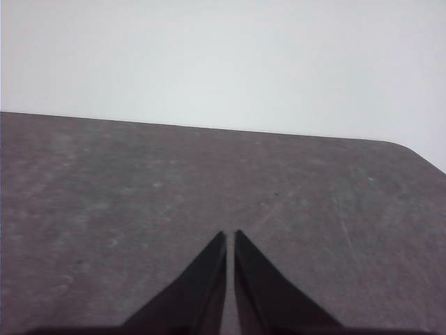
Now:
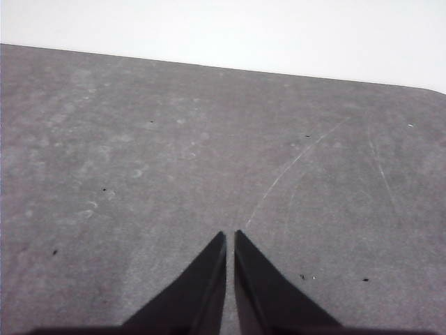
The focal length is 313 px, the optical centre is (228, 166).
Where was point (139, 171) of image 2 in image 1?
[115, 240]
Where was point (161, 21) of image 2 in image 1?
[140, 88]
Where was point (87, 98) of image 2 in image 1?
[67, 164]
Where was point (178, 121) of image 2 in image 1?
[154, 184]
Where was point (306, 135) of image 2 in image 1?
[275, 193]
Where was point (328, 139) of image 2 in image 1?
[295, 197]
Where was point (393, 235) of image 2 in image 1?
[354, 293]
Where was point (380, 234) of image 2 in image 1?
[342, 293]
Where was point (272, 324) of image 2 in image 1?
on the gripper
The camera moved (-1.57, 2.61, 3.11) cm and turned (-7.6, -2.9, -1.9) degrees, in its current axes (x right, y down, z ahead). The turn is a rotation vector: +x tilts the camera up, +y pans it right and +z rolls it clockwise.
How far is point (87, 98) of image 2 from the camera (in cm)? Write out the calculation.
In image 1: (67, 164)
Lens distortion: small
With the camera's turn undone = (67, 164) rotated by (7.6, 2.9, 1.9) degrees = (86, 118)
Shift in y = 118 - 98 = 20 px
Pixels from centre = 118 - 166 = -48 px
Depth = (focal length × move down - pixels from centre × move ahead) / shift = (313 × 2.61 - (-48) × 3.11) / 20 = (816.93 - (-149.28)) / 20 = 966.21 / 20 = 48.3 cm
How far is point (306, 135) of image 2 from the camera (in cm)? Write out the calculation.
In image 1: (275, 193)
Lens distortion: small
With the camera's turn undone = (275, 193) rotated by (7.6, 2.9, 1.9) degrees = (291, 153)
Shift in y = 153 - 135 = 18 px
Pixels from centre = 153 - 166 = -13 px
Depth = (focal length × move down - pixels from centre × move ahead) / shift = (313 × 2.61 - (-13) × 3.11) / 18 = (816.93 - (-40.43)) / 18 = 857.36 / 18 = 47.6 cm
